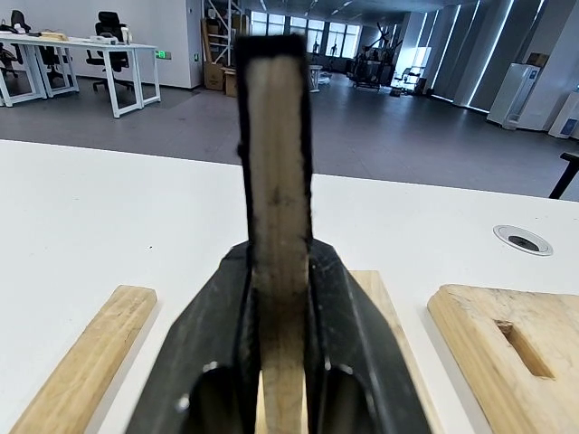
[request] Please compare the point at [268, 412] and the point at [100, 276] and say which is nearer to the camera.
1. the point at [100, 276] 2. the point at [268, 412]
[reply] 2. the point at [268, 412]
[request] Please compare the separate wood strip at [81, 371] and the crossbar at [277, 180] and say which is nearer to the camera.
1. the crossbar 2. the separate wood strip
[reply] 1. the crossbar
[request] Please compare the point at [488, 208] and the point at [125, 246] and say which is nearer to the camera.
1. the point at [125, 246] 2. the point at [488, 208]
[reply] 1. the point at [125, 246]
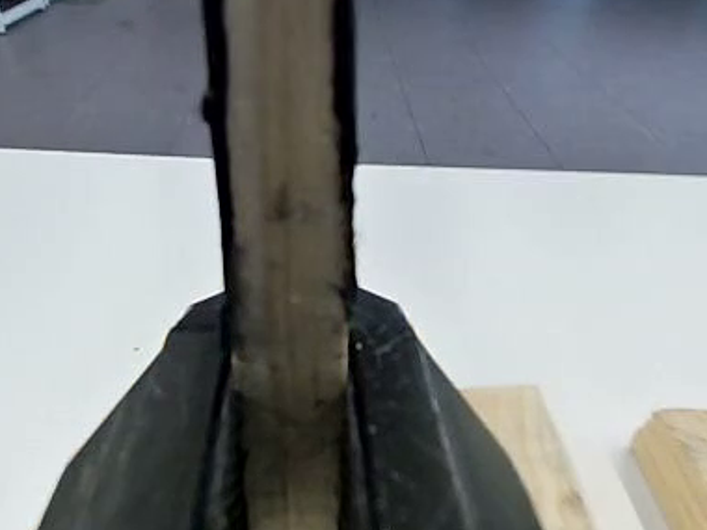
[request] Please compare the short crossbar at [281, 79] and the point at [430, 365] and say which is nearer to the camera.
1. the short crossbar at [281, 79] 2. the point at [430, 365]
[reply] 1. the short crossbar at [281, 79]
[request] Please compare the point at [520, 436] and the point at [239, 266] and say which is nearer to the camera.
1. the point at [239, 266] 2. the point at [520, 436]
[reply] 1. the point at [239, 266]
[request] Please compare the point at [479, 458] and the point at [668, 190] and say which is nearer to the camera.
1. the point at [668, 190] 2. the point at [479, 458]
[reply] 2. the point at [479, 458]
